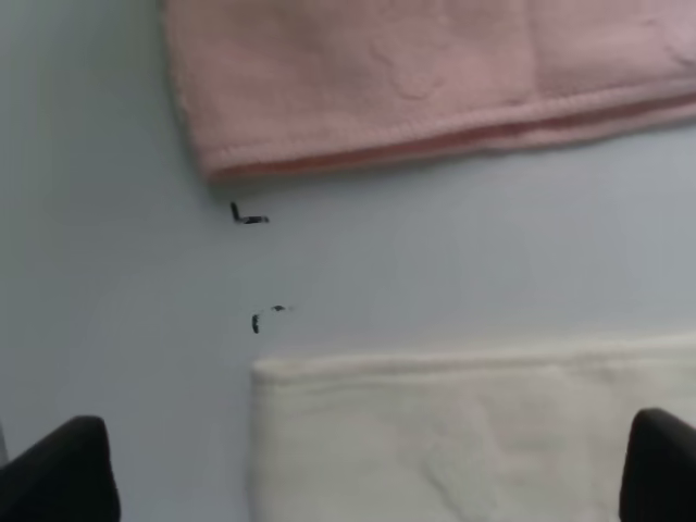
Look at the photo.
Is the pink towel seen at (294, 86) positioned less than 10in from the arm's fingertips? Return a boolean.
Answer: True
